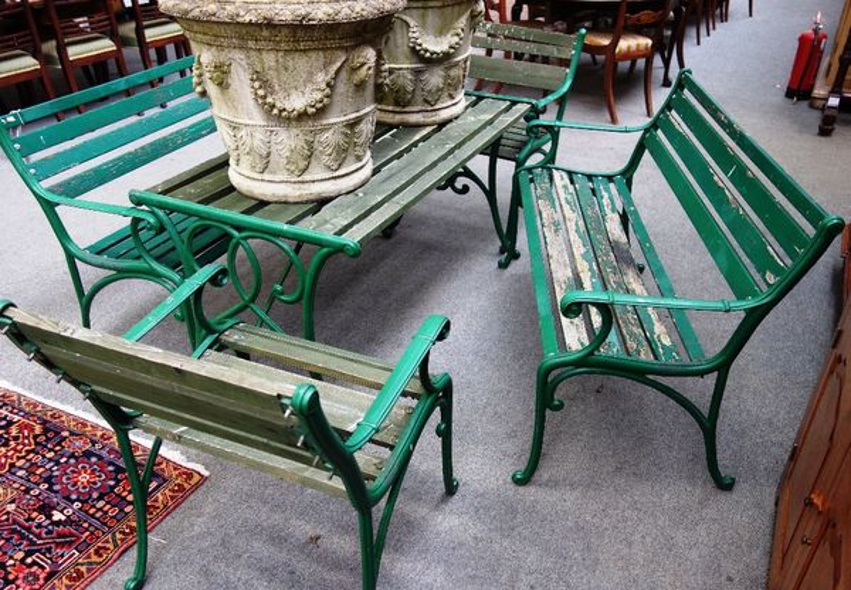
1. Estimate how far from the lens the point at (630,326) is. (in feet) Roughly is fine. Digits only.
7
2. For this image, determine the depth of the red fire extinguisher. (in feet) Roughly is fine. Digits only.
16
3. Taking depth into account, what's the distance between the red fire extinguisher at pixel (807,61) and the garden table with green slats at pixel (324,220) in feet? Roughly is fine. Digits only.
12
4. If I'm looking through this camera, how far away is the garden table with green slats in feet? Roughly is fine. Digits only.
8
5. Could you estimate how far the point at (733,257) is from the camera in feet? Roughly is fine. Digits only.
7
